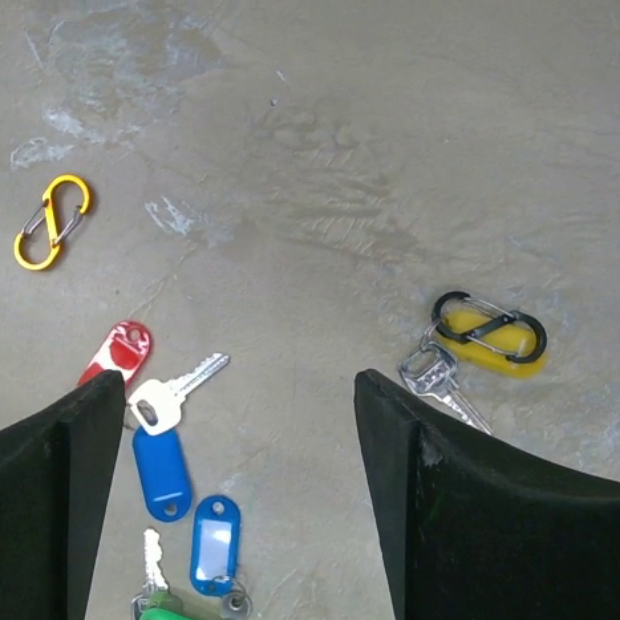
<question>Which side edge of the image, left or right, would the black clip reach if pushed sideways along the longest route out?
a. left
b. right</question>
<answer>a</answer>
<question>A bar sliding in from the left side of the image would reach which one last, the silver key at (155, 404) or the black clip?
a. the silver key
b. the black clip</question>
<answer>b</answer>
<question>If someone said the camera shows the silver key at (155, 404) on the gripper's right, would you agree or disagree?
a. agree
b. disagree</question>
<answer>b</answer>
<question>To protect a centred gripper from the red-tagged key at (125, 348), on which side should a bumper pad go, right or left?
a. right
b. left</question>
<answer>b</answer>
